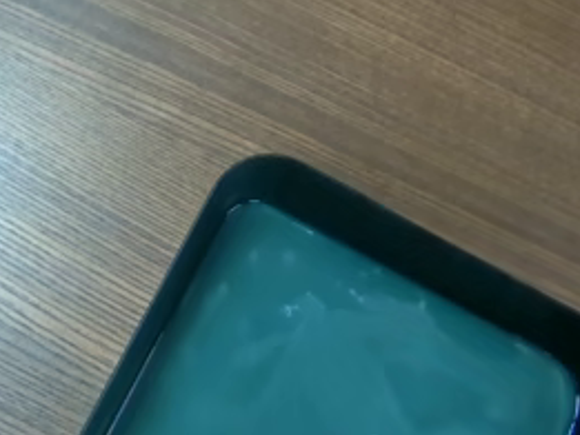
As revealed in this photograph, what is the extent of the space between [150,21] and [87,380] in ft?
0.526

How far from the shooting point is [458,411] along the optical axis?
30.5 centimetres

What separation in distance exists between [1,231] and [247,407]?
0.122m

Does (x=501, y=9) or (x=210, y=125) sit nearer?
(x=210, y=125)

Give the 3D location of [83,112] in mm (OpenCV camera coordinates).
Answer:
(-90, -46, 306)

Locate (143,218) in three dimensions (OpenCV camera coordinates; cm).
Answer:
(-6.2, 0.0, 30.1)

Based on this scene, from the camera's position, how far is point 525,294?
286 millimetres

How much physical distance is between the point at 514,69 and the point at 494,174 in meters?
0.057

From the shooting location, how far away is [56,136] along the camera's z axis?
0.988 feet

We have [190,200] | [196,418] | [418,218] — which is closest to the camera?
[196,418]

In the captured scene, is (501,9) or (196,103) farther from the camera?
(501,9)

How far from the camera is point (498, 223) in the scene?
0.334 metres

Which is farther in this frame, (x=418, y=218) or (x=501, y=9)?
(x=501, y=9)

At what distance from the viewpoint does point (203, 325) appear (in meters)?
0.292

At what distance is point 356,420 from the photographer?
0.970ft

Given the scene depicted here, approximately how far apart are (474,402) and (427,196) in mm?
90

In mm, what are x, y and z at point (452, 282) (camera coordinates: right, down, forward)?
(66, 27, 302)

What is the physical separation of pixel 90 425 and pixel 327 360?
0.097m

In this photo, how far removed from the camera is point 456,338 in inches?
12.30

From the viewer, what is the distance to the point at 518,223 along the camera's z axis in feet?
1.103

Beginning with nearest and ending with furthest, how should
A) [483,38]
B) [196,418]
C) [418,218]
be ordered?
1. [196,418]
2. [418,218]
3. [483,38]

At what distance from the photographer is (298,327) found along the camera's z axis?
300 millimetres

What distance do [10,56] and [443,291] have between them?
0.213 meters
